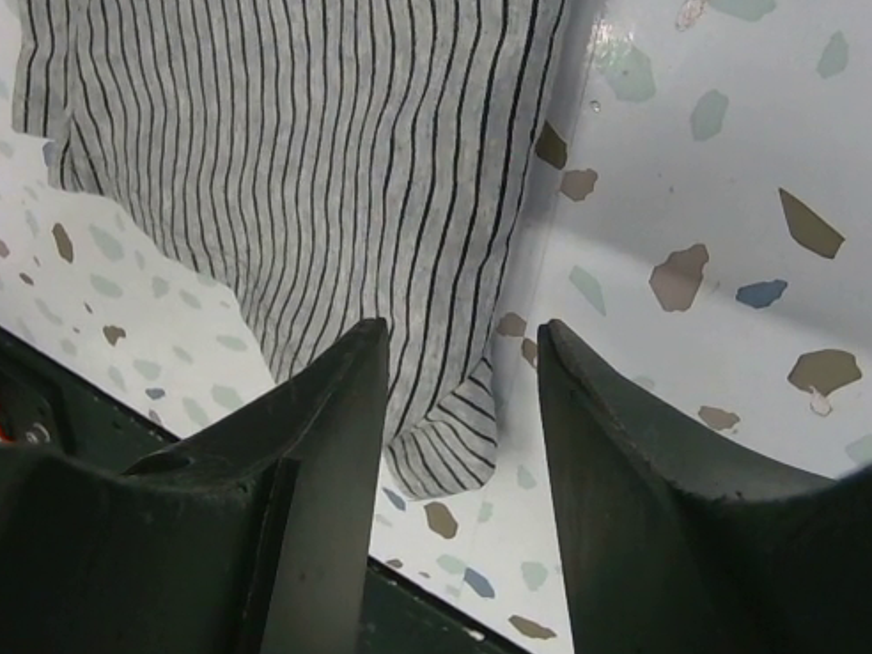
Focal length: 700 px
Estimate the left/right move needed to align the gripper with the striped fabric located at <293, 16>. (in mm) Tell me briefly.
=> For the striped fabric located at <293, 16>: 46 mm left.
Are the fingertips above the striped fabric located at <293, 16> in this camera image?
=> No.
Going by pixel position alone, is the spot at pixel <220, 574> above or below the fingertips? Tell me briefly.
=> The spot at pixel <220, 574> appears below the fingertips in the picture.
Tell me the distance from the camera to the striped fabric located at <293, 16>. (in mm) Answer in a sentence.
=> It's 189 mm away.
